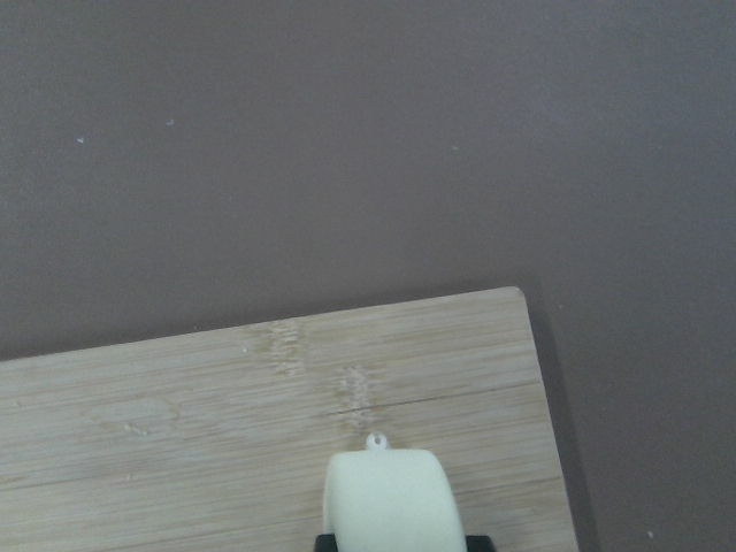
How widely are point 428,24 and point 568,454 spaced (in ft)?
0.595

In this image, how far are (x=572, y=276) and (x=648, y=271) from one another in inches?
1.18

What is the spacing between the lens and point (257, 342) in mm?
183

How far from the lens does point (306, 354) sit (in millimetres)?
182

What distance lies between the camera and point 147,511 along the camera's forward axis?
171 mm

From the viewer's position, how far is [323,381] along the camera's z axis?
0.180 m

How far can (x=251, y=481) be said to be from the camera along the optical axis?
0.569 feet

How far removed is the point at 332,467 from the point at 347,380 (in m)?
0.033

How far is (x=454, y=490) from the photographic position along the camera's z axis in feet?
0.570

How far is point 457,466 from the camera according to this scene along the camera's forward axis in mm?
176

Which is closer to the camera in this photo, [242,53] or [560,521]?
[560,521]

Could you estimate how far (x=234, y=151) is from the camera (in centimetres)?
21.5

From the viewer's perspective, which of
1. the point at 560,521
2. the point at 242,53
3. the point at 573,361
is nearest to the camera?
the point at 560,521

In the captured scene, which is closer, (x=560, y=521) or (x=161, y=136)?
(x=560, y=521)

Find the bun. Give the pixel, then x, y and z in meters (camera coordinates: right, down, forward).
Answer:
(391, 499), at (0.006, 0.059, 0.143)

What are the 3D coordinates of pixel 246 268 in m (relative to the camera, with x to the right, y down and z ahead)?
(-0.047, -0.004, 0.206)

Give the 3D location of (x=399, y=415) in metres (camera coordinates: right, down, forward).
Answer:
(0.010, 0.046, 0.178)

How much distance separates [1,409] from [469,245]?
0.174 metres
